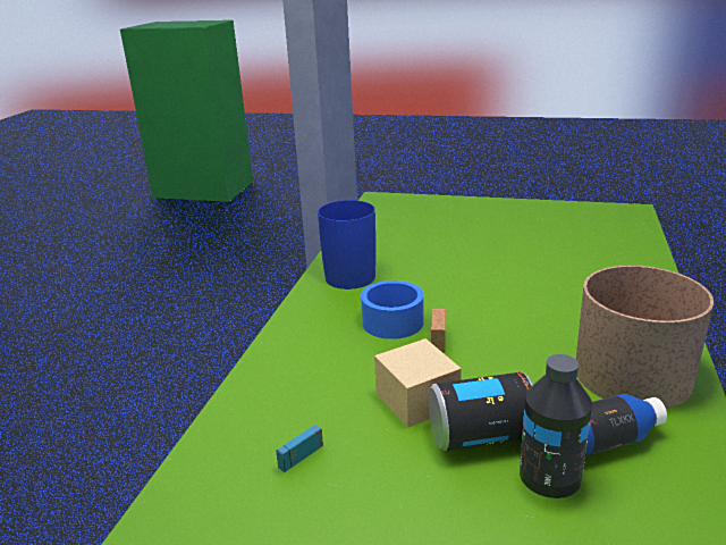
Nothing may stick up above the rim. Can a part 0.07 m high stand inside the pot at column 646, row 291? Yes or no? Yes.
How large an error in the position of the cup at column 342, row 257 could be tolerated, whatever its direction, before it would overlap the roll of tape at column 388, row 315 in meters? 0.08 m.
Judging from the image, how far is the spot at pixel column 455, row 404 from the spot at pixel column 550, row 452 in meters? 0.11 m.
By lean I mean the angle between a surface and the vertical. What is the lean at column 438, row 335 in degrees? 2°.
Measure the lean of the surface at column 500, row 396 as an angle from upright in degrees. 59°.
